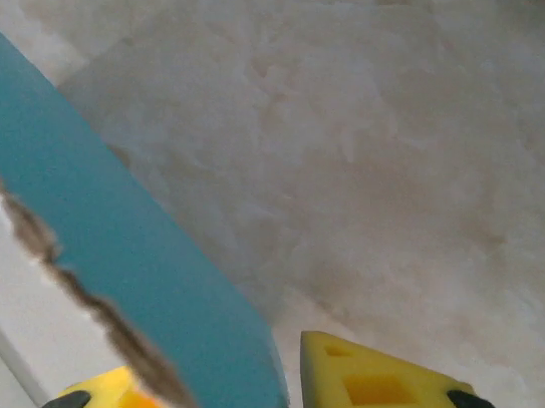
<question>is the spot at pixel (332, 385) nearer to camera compared to the spot at pixel (415, 295)
(yes/no)</question>
<answer>yes</answer>
<question>how far apart the spot at pixel (326, 175) and the spot at pixel (368, 282)
Use centimetres. Reply in plain English.</question>
<answer>The spot at pixel (368, 282) lies at a distance from the spot at pixel (326, 175) of about 6.0 centimeters.</answer>
<question>Q: distance between the spot at pixel (488, 313) and the spot at pixel (332, 385)? Use centimetres. Reply in plain English.</question>
<answer>The direct distance between the spot at pixel (488, 313) and the spot at pixel (332, 385) works out to 16.4 centimeters.</answer>
<question>What's the z-distance of the spot at pixel (488, 313) from the camera? Use centimetres. Reply in plain English.</question>
<answer>The spot at pixel (488, 313) sits 19.6 centimeters from the camera.</answer>
<question>In this picture, how far from the camera is the spot at pixel (368, 282)? Use centimetres. Reply in plain English.</question>
<answer>The camera sees the spot at pixel (368, 282) at a depth of 20.5 centimeters.</answer>
<question>Estimate how far from the lens the spot at pixel (296, 244) is. Use centimetres. Reply in plain English.</question>
<answer>The depth of the spot at pixel (296, 244) is 21.2 centimeters.</answer>
<question>the depth at the spot at pixel (536, 169)? Use centimetres. Reply in plain English.</question>
<answer>The spot at pixel (536, 169) has a depth from the camera of 20.0 centimeters.</answer>
